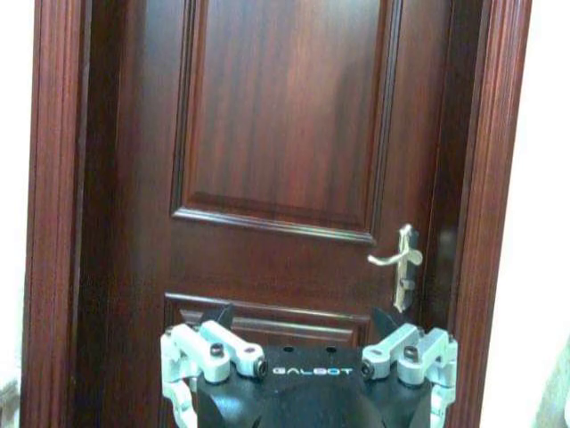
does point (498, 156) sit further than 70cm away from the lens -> No.
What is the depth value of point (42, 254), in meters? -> 0.484m.
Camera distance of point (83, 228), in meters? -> 0.504m.
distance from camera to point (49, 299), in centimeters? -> 48.8cm.
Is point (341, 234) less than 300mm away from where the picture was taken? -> No.
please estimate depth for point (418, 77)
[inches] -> 24.5in.
